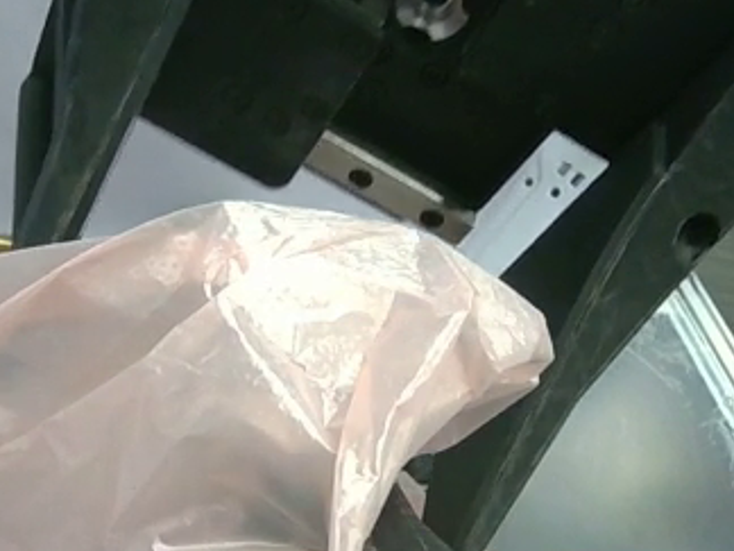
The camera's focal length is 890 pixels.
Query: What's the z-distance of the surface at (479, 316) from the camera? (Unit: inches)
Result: 4.7 in
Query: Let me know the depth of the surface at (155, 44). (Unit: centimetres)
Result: 14.6 cm
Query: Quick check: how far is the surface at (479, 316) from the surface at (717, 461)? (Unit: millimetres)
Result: 837 mm
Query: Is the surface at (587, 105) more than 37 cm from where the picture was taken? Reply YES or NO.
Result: NO
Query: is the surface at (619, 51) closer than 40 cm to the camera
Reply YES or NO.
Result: YES
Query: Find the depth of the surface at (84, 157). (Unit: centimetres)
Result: 14.4 cm
